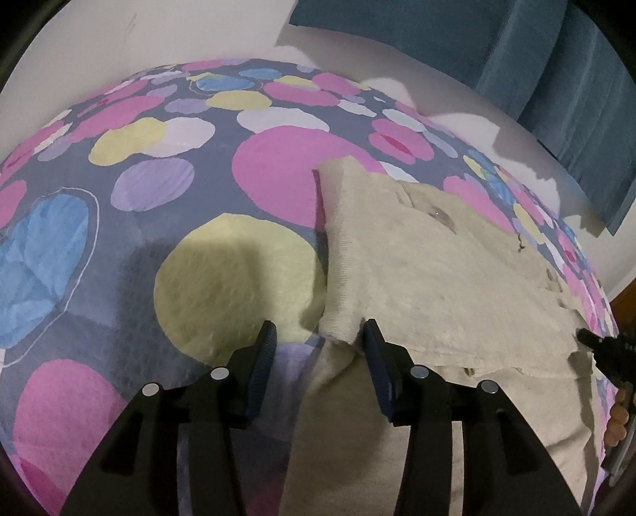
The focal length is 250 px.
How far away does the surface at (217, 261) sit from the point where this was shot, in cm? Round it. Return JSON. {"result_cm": 13}
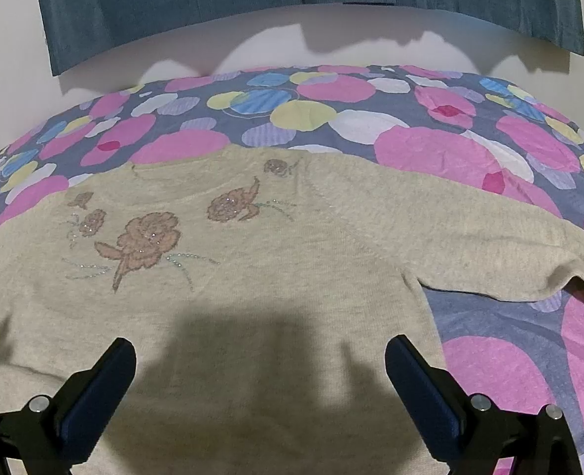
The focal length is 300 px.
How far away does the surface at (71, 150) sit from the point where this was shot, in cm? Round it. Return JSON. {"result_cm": 47}
